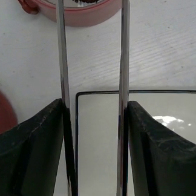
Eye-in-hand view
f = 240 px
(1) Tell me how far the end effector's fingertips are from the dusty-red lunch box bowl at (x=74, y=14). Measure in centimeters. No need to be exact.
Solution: Roughly 14 cm
